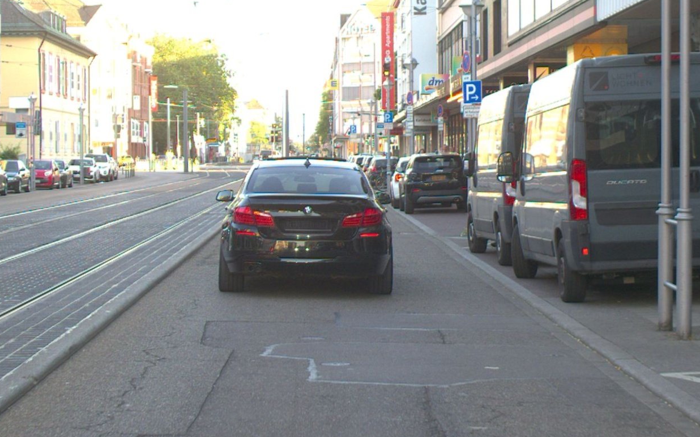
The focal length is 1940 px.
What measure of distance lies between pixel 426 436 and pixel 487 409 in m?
1.33

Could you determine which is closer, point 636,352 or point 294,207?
point 636,352

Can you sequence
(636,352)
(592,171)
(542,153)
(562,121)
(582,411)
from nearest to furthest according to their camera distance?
1. (582,411)
2. (636,352)
3. (592,171)
4. (562,121)
5. (542,153)

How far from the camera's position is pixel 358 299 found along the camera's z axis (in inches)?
821

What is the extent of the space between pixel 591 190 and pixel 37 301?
5.54 metres

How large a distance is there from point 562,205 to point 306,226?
313cm

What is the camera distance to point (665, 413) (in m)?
12.4

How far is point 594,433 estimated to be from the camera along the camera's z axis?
11288mm

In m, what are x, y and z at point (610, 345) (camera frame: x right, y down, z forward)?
(2.17, 1.05, 16.22)

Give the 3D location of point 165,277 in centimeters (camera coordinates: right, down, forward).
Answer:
(-218, 69, 2298)

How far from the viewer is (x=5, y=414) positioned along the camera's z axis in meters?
10.8

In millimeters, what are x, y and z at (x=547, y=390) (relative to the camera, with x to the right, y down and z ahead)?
(1350, 1170, 13329)

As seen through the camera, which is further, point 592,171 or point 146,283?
point 146,283

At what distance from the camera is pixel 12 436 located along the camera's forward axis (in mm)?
10446

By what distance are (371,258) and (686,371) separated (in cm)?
619

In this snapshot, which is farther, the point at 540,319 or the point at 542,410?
the point at 540,319

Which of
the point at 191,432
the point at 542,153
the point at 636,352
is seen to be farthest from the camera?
the point at 542,153

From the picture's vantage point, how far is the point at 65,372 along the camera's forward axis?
13.0 metres

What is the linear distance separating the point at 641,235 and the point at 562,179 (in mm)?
2199

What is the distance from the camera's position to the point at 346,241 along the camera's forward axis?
780 inches

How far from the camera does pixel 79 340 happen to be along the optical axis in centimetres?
1508

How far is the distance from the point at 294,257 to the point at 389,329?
2481mm

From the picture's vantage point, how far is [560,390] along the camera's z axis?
13381mm
